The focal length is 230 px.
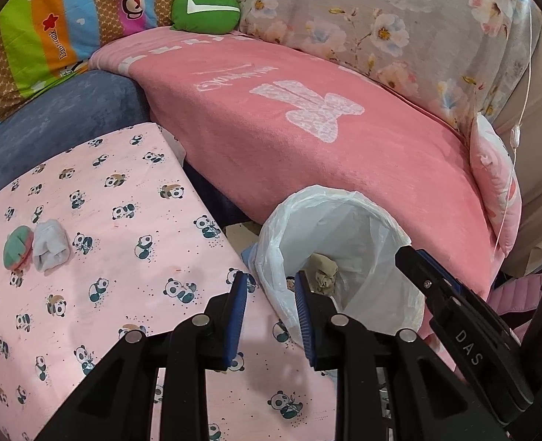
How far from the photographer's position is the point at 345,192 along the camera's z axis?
35.1 centimetres

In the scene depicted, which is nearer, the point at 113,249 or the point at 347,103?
the point at 113,249

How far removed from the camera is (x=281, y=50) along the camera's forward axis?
0.745 meters

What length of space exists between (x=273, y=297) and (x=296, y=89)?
0.490m

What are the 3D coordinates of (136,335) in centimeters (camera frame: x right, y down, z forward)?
(-5.0, 4.3, 6.6)

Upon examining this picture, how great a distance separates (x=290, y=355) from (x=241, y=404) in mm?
77

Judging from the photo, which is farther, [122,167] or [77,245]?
[122,167]

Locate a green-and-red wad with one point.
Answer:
(18, 245)

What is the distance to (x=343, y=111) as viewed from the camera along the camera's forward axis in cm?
48.3

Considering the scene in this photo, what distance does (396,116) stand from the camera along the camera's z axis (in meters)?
0.568

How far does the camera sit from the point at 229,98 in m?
0.406

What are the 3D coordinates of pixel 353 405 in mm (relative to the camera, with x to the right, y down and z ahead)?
(22, 49, 42)

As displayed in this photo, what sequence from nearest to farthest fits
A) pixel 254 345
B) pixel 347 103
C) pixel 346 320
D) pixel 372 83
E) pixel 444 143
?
pixel 346 320 < pixel 254 345 < pixel 347 103 < pixel 444 143 < pixel 372 83

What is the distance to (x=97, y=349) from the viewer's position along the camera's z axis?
0.528ft

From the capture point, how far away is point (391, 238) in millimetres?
346

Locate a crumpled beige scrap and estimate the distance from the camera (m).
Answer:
[323,271], 0.436 m

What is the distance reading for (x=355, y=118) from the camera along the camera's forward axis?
1.571 ft

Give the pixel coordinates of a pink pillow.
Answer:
(495,184)

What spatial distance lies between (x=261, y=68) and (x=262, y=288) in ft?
1.957

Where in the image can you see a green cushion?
[205, 9]

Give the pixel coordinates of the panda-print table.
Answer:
[121,236]

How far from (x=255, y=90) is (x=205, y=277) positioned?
0.406 meters

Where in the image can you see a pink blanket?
(306, 136)
